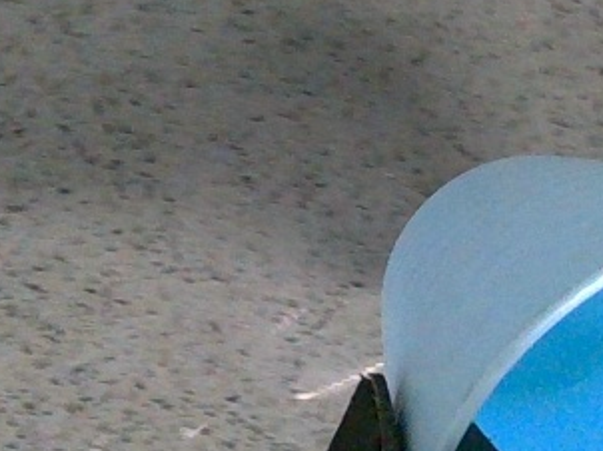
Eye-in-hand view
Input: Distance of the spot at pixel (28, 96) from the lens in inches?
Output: 7.4 inches
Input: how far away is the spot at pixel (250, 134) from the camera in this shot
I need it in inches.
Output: 7.8 inches
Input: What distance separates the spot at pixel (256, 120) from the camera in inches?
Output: 7.8 inches
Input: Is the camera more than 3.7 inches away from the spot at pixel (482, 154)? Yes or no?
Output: Yes
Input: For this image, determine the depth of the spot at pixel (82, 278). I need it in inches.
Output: 7.4 inches
